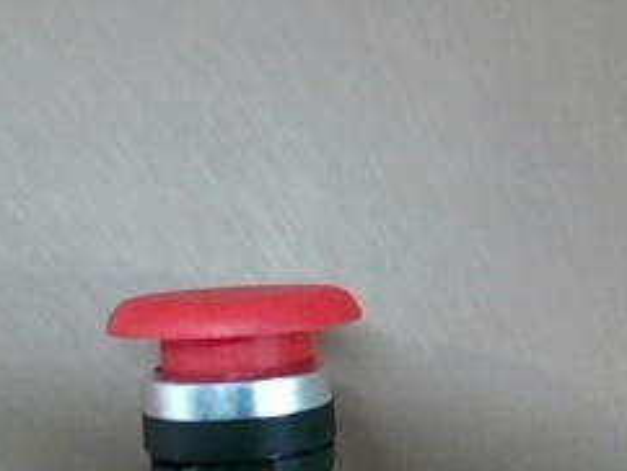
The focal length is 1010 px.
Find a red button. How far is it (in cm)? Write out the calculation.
Pixel: (226, 329)
Edges: (231, 289), (237, 379)
Size in the image = √((237 − 231)² + (379 − 289)²) = 90 px
Actual size ≈ 1.3 cm
Depth = focal length × actual size ÷ size in the image = 1010 × 1.3 ÷ 90 = 14.6 cm
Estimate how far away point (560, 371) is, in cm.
18.9
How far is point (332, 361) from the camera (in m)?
0.19
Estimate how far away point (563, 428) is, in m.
0.19
